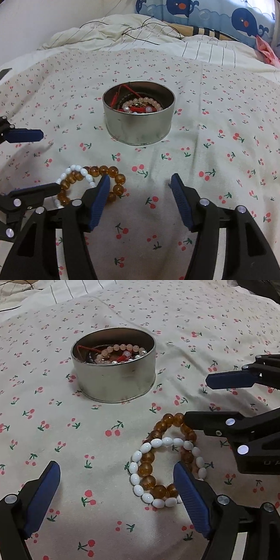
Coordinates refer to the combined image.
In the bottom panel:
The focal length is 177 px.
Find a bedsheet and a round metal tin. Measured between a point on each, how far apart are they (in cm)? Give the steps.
Bedsheet: at (2, 408), depth: about 19.5 cm
Round metal tin: at (114, 371), depth: about 16.1 cm
Offset across the image: about 14.8 cm
Depth offset = 19.5 - 16.1 = 3.4 cm
Distance = sqrt(offset across the image^2 + depth offset^2) = sqrt(14.8^2 + 3.4^2) = 15.2 cm
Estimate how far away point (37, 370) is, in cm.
23.8
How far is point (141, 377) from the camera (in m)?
0.18
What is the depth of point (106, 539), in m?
0.11
